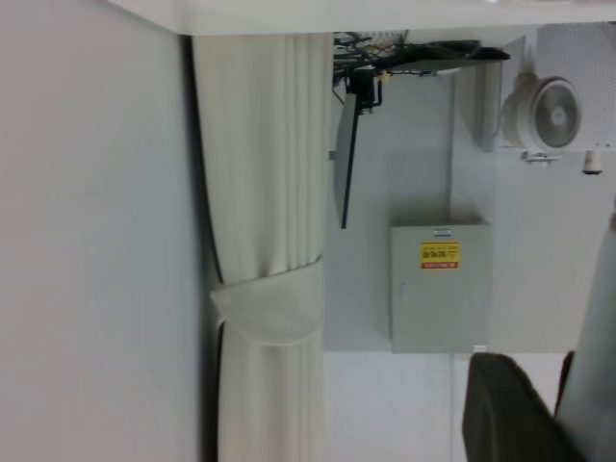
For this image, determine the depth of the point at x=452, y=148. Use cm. 320.9
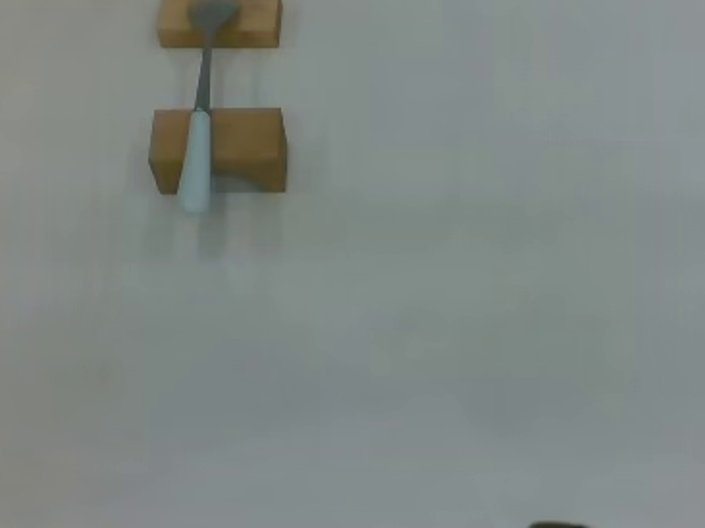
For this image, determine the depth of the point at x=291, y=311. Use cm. 53.7
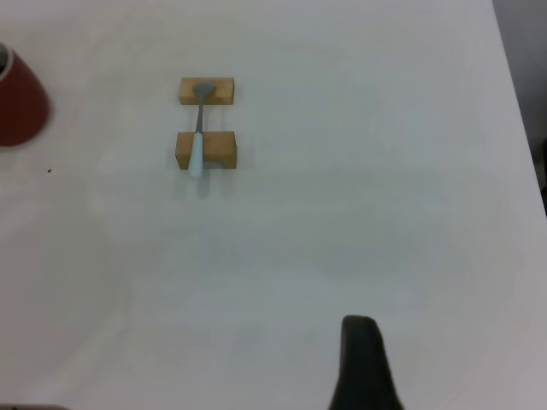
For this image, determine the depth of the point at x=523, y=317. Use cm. 48.1
